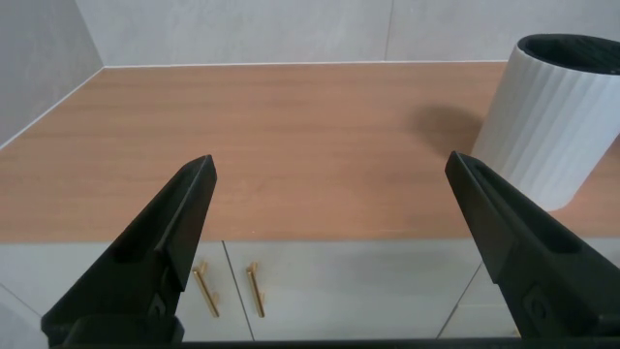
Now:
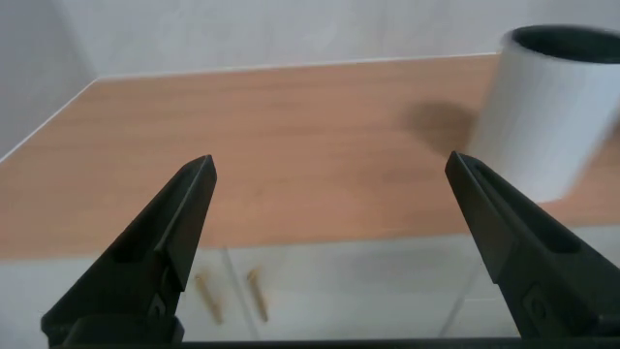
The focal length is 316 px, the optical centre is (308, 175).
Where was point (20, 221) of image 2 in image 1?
[22, 206]
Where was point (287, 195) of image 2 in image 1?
[289, 192]
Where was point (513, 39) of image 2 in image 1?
[522, 47]
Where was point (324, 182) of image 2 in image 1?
[326, 181]
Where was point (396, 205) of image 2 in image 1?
[398, 206]
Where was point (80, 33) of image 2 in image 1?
[90, 21]
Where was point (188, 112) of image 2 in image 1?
[193, 105]
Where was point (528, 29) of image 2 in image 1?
[537, 38]
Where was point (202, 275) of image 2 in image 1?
[200, 269]
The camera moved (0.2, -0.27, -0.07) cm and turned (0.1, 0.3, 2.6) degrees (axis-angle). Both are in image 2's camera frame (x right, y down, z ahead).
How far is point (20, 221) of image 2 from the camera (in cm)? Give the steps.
In image 1: (22, 206)
Lens distortion: small
With the camera's turn undone = (22, 206) rotated by (-0.1, -0.3, -2.6) degrees = (21, 220)
Parallax in x = 21 - 20 = 1 px, too small to triangulate
Depth: about 46.0 cm
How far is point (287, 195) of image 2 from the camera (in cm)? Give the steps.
In image 1: (289, 192)
Lens distortion: small
With the camera's turn undone = (289, 192) rotated by (-0.1, -0.3, -2.6) degrees = (288, 193)
Parallax in y = 193 - 195 = -2 px, too small to triangulate
Depth: about 47.4 cm
